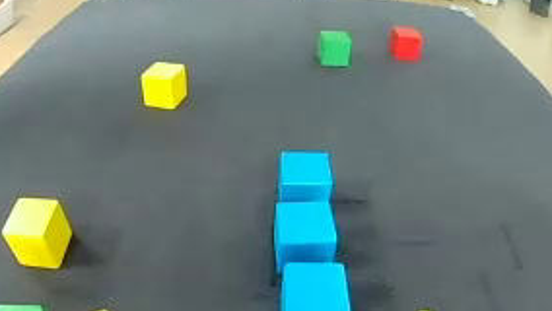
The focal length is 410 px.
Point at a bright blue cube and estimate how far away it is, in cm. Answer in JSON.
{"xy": [315, 310], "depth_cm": 17.9}
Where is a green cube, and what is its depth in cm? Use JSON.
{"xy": [333, 41], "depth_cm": 41.6}
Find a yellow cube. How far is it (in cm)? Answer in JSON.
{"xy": [35, 232], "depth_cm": 19.9}
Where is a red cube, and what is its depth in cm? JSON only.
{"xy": [407, 41], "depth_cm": 44.7}
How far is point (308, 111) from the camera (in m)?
0.359
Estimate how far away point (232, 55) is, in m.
0.441
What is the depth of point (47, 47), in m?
0.464
